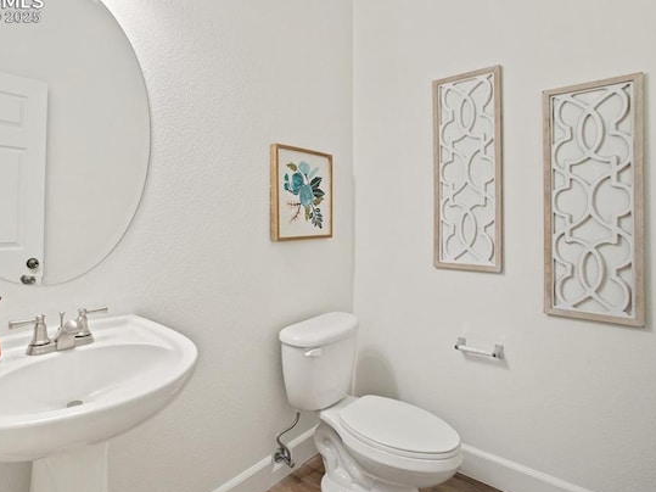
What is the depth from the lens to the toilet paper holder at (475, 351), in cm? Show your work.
Edges: (454, 344), (504, 353)
True size across the line of sight ≈ 22.4 cm
Apparent size = √((504 − 454)² + (353 − 344)²) = 51 px
Focal length ≈ 380 px
Distance from the camera = focal length × true size ÷ apparent size = 380 × 22.4 ÷ 51 = 166.9 cm
